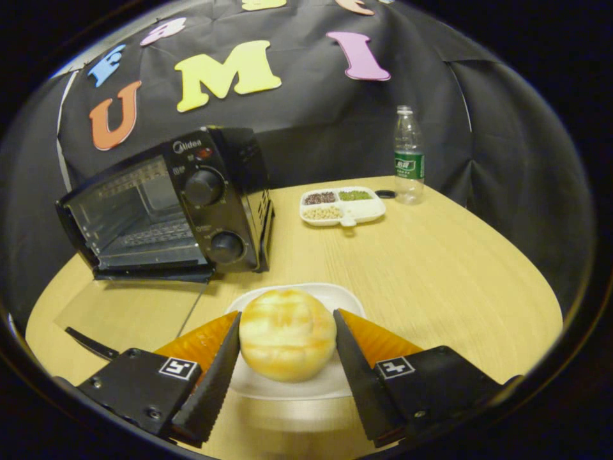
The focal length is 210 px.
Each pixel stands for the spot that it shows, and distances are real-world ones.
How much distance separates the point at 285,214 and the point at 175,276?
25.3 cm

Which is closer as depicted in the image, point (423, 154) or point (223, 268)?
point (223, 268)

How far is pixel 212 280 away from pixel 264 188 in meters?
0.195

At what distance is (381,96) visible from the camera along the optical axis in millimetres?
489

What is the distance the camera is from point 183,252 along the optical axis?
0.244 m

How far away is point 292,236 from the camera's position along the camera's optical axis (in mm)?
339

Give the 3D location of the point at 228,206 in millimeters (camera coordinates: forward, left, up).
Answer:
(192, 77, 27)

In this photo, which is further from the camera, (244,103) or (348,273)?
(244,103)

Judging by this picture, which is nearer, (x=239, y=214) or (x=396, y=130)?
(x=239, y=214)

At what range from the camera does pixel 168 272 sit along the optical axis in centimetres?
23.4

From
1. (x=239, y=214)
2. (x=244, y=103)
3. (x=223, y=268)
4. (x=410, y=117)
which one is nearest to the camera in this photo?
(x=239, y=214)

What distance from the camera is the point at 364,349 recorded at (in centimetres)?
8.9

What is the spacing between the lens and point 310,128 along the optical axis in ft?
1.779

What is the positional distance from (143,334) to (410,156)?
52.1cm

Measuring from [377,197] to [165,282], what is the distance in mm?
418

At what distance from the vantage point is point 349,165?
0.610 metres

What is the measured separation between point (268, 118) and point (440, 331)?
65.7cm

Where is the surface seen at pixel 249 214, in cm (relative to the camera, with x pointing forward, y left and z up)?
(21.9, 6.2, 2.0)

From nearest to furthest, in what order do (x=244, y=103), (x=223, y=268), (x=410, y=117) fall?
1. (x=223, y=268)
2. (x=410, y=117)
3. (x=244, y=103)

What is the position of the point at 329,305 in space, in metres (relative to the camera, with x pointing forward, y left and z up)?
(0.199, -0.026, -0.088)

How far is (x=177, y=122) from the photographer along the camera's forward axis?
1.524 feet

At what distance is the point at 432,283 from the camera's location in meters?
0.201

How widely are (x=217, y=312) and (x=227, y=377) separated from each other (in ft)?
0.468
